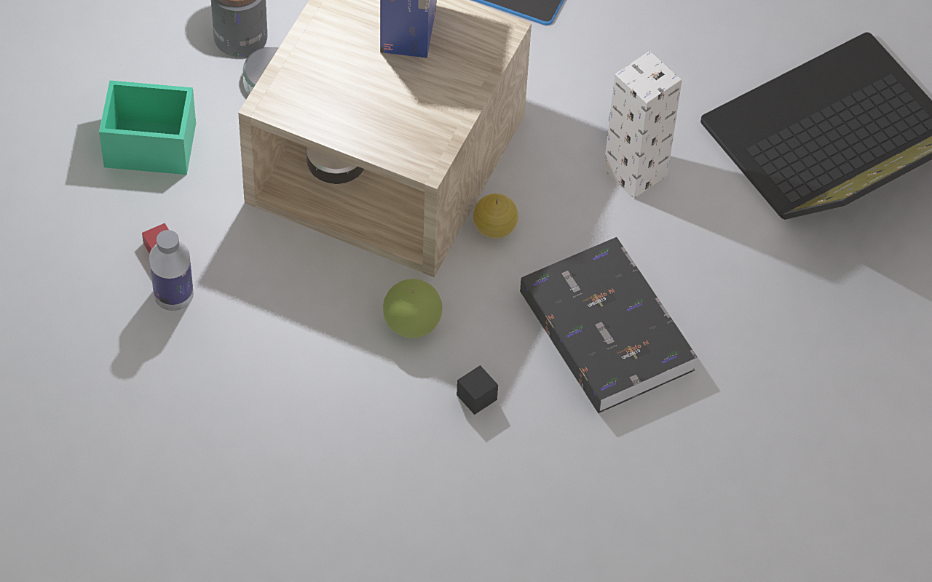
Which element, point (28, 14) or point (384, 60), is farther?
point (28, 14)

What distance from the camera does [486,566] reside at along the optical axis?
11.628ft

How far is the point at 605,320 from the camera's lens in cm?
371.9

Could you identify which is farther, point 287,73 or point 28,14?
point 28,14

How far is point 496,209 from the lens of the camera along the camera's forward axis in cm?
378.8

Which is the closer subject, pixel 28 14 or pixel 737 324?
pixel 737 324

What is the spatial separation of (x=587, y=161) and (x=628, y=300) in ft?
0.87

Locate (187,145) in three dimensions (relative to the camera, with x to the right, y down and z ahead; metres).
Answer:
(-0.393, -0.205, 3.854)

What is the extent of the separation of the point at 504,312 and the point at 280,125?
405 mm

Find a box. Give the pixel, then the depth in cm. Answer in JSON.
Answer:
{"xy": [641, 124], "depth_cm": 373.4}

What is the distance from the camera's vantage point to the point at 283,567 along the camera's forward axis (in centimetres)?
353.5

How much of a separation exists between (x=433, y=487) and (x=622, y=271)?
0.42 meters

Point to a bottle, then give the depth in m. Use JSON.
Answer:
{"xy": [171, 272], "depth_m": 3.672}

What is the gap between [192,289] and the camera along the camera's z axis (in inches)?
147.54

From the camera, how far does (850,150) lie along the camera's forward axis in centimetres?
391.8

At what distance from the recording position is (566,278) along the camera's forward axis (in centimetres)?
375.5

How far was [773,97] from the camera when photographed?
396.9cm

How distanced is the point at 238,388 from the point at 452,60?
1.756ft

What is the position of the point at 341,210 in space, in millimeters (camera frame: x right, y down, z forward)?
(-175, -113, 3828)
